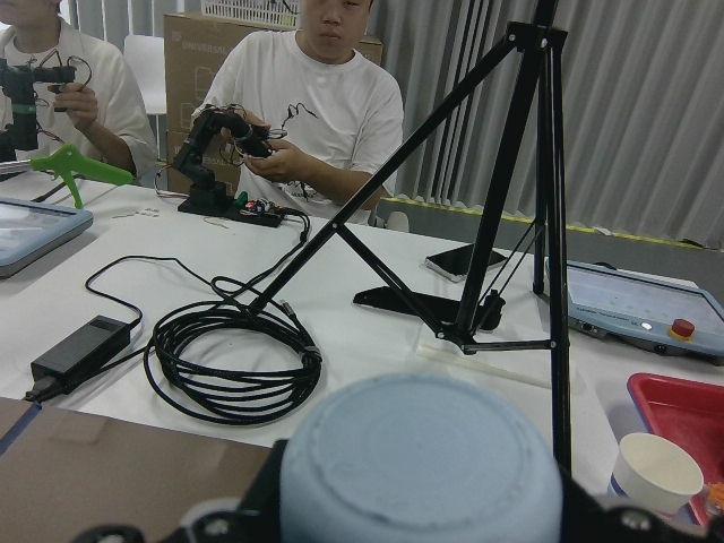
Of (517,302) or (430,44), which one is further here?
(430,44)

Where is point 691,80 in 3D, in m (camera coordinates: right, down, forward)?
(1.821, -1.061, 2.910)

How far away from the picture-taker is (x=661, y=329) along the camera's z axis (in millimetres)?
794

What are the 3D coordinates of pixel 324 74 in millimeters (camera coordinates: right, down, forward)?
(-102, -497, 1325)

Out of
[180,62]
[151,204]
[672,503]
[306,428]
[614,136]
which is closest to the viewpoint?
[306,428]

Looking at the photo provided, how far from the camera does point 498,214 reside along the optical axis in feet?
2.011

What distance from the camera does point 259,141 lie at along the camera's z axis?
118.2cm

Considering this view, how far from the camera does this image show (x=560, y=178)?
1.624 feet

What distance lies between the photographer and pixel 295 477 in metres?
0.110

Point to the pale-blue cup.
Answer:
(417,463)

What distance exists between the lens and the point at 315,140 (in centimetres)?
136.8

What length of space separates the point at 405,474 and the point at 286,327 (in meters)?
0.611

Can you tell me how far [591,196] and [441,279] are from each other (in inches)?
107.33

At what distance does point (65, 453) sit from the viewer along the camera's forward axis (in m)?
0.411

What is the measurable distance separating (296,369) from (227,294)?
0.643 feet

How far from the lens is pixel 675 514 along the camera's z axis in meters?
0.475

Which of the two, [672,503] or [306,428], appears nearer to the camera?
[306,428]

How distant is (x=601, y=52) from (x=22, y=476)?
3.253 meters
